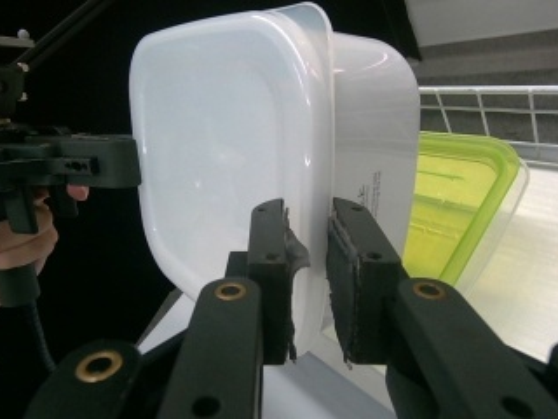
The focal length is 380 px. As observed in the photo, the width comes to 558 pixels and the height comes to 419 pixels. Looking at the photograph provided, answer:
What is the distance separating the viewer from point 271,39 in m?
0.097

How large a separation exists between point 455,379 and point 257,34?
91 mm

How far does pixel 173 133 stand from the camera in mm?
172

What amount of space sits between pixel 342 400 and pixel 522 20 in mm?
1742

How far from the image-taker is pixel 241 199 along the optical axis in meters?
0.137

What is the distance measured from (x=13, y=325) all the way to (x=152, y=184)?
124.9 cm

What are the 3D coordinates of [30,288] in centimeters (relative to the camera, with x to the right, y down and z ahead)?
(-16.0, 5.1, 24.1)

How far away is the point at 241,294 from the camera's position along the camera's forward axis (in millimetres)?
67

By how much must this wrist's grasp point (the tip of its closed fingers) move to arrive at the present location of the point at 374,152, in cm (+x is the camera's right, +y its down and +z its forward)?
(2.4, -2.5, 1.3)

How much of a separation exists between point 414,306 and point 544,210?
0.606 ft

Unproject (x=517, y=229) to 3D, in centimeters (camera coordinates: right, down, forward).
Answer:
(12.8, 1.1, 20.5)

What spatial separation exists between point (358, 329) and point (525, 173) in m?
0.148

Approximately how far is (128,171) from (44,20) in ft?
3.334

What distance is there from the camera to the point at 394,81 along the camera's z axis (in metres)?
0.130

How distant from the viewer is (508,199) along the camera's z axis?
6.79 inches

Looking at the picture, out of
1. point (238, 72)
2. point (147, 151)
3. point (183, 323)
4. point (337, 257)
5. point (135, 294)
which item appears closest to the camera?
point (337, 257)

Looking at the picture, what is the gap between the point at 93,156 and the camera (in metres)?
0.186

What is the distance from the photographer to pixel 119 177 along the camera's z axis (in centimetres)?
18.7

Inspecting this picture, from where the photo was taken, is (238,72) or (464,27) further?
(464,27)

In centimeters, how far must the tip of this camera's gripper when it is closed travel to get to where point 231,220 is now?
4.3

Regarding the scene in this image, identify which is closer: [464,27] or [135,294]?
[135,294]

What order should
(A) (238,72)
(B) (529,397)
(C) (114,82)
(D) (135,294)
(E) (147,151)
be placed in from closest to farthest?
1. (B) (529,397)
2. (A) (238,72)
3. (E) (147,151)
4. (C) (114,82)
5. (D) (135,294)

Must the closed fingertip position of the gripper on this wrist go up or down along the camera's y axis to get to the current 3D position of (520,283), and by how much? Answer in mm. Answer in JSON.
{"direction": "down", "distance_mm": 30}

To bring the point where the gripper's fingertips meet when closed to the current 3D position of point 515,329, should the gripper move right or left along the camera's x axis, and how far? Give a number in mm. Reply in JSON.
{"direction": "right", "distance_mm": 102}

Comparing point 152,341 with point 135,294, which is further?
point 135,294

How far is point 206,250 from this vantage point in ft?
0.558

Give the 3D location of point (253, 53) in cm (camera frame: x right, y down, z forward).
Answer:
(-0.7, -4.3, 10.4)
